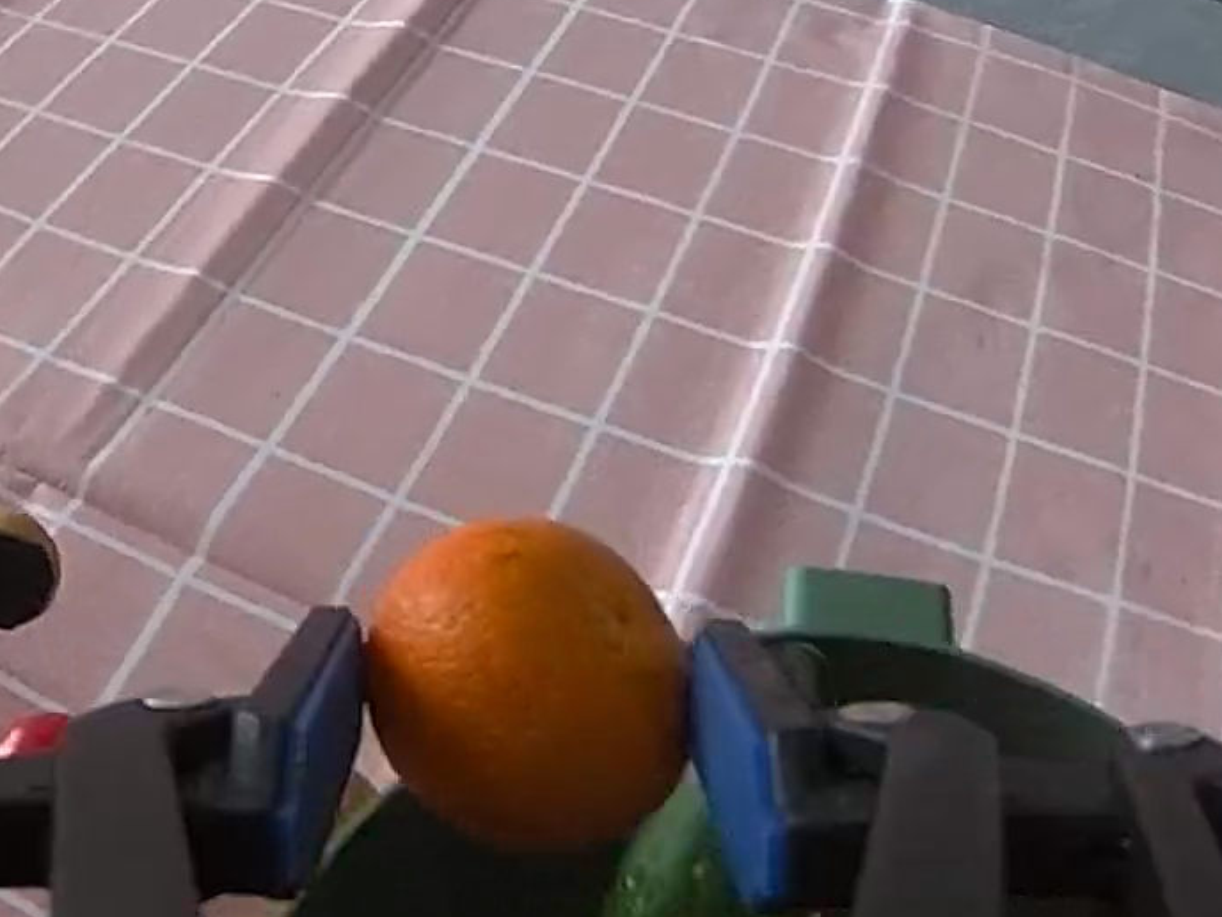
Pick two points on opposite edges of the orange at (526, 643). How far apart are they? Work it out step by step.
Real size ≈ 3.6 cm
Edges: (526, 519), (526, 850)
Size in the image = 850 - 519 = 331 px
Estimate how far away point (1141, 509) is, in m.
0.352
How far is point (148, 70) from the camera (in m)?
0.465
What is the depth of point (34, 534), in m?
0.234
